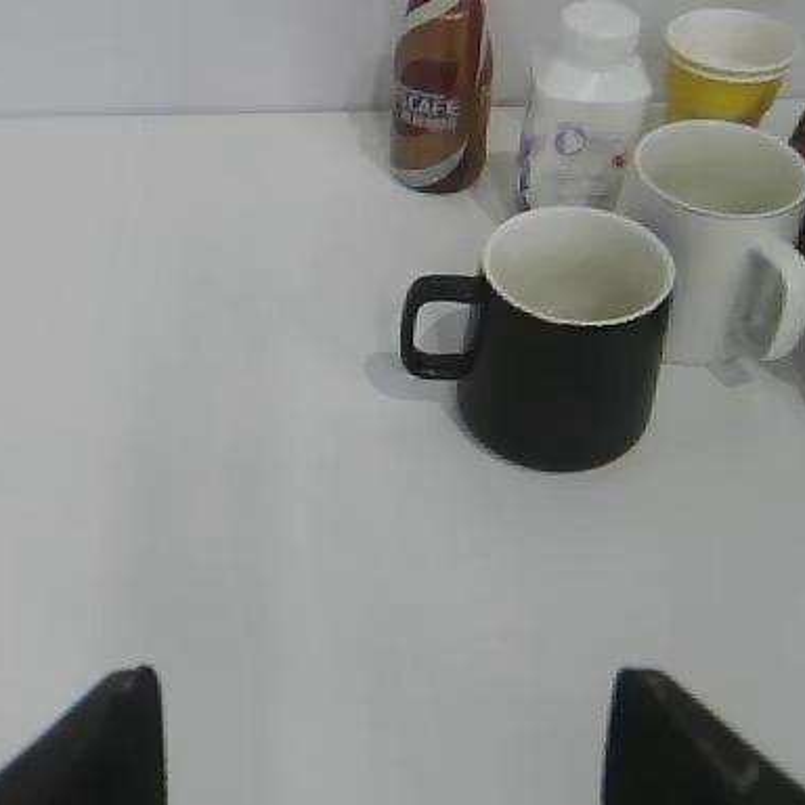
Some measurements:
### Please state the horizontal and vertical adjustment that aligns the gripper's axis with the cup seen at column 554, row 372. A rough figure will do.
76 millimetres to the right and 41 millimetres down

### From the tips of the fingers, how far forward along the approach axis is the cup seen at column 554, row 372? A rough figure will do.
303 millimetres

